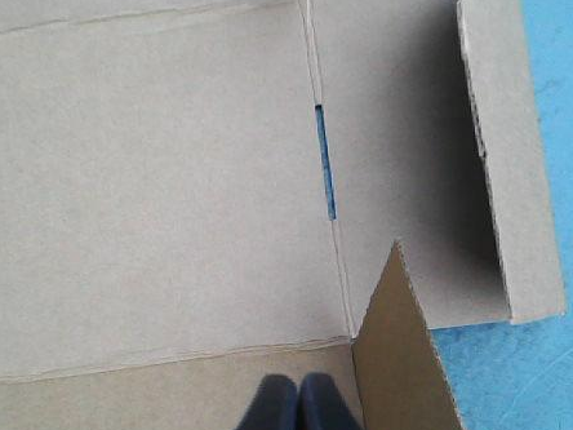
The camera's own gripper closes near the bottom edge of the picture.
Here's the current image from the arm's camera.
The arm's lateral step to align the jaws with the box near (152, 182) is 2.8 inches left.
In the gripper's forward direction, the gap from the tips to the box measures 8.6 inches.
